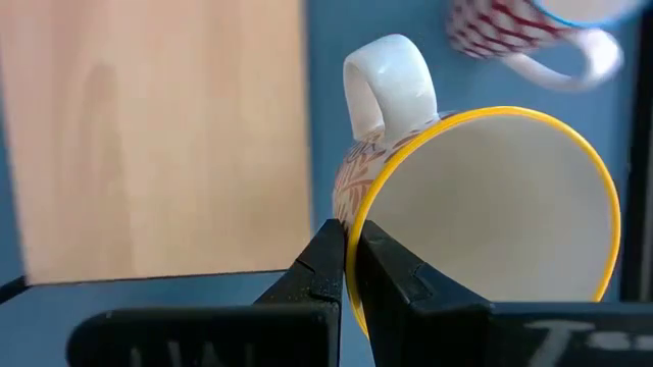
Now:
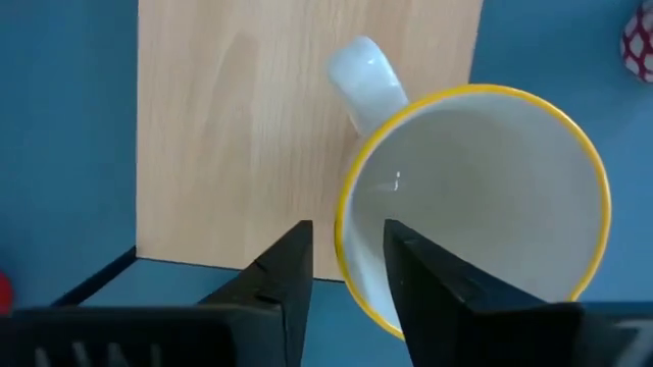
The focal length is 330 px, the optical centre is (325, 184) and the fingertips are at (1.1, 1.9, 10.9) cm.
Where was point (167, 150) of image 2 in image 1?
[47, 179]
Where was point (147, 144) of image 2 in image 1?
[26, 176]
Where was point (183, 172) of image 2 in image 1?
[65, 198]
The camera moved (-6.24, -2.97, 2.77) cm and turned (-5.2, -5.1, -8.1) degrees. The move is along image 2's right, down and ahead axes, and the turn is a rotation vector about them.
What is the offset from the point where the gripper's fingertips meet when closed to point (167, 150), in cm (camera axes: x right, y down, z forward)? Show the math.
In image 1: (47, 179)
Lens distortion: small
Without the rotation = (47, 179) rotated by (5.2, 5.1, 8.1) degrees = (96, 115)
Disparity in x = 96 - 167 = -71 px
Pixels from centre = 96 - 325 = -229 px
Depth = (focal length * move right - pixels from centre * move ahead) / disparity = (330 * (-6.24) - (-229) * 2.77) / (-71) = (-2059.2 - (-634.33)) / (-71) = -1424.87 / (-71) = 20.1 cm
Right of the camera = (x - centre x) * depth / focal length = (167 - 325) * 20.1 / 330 = -9.6 cm
Down from the camera = (y - centre y) * depth / focal length = (150 - 184) * 20.1 / 330 = -2.1 cm
From the fingertips = (right, down, depth) - fingertips = (-9.6, -2.1, 20.1) - (1.1, 1.9, 10.9) = (-10.7, -4.0, 9.2) cm
Would the fingertips close on that exact spot? no
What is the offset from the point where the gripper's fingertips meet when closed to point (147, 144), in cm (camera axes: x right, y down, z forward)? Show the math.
In image 1: (26, 176)
Lens distortion: small
Without the rotation = (26, 176) rotated by (5.2, 5.1, 8.1) degrees = (78, 110)
Disparity in x = 78 - 147 = -69 px
Pixels from centre = 78 - 325 = -247 px
Depth = (focal length * move right - pixels from centre * move ahead) / disparity = (330 * (-6.24) - (-247) * 2.77) / (-69) = (-2059.2 - (-684.19)) / (-69) = -1375.01 / (-69) = 19.9 cm
Right of the camera = (x - centre x) * depth / focal length = (147 - 325) * 19.9 / 330 = -10.7 cm
Down from the camera = (y - centre y) * depth / focal length = (144 - 184) * 19.9 / 330 = -2.4 cm
From the fingertips = (right, down, depth) - fingertips = (-10.7, -2.4, 19.9) - (1.1, 1.9, 10.9) = (-11.8, -4.3, 9.0) cm
Would the fingertips close on that exact spot? no
